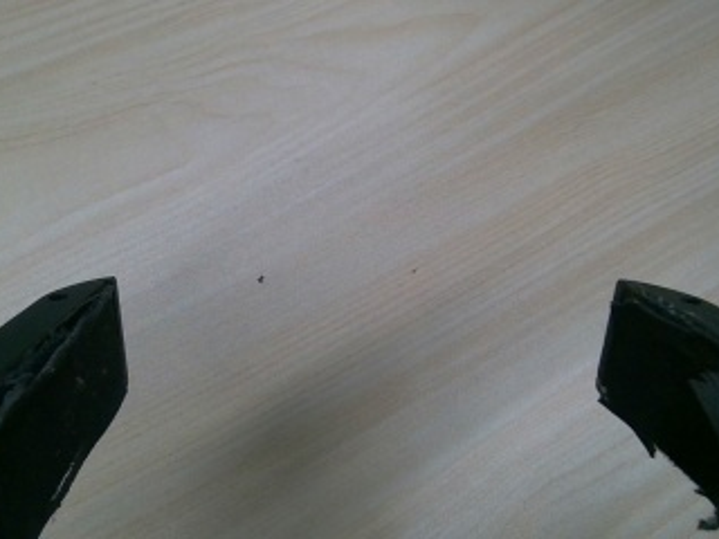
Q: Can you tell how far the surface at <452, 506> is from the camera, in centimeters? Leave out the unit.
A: 14.1
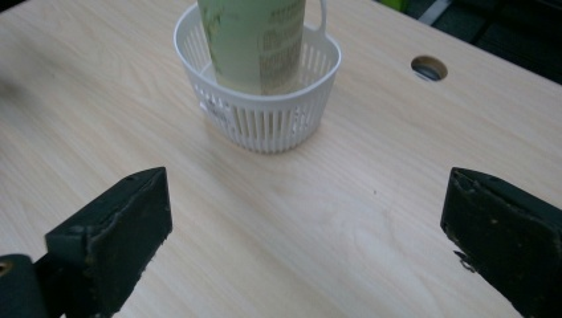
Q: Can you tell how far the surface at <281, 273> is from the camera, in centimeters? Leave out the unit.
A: 26.4
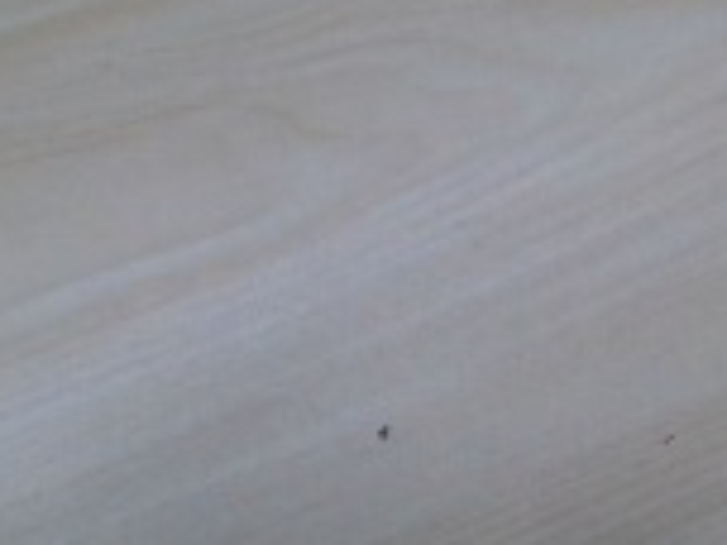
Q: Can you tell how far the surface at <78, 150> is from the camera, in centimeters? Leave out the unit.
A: 20.5
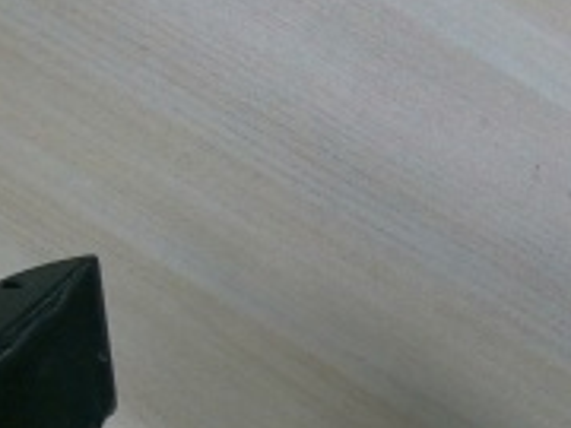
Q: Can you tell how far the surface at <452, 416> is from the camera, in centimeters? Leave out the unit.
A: 14.5
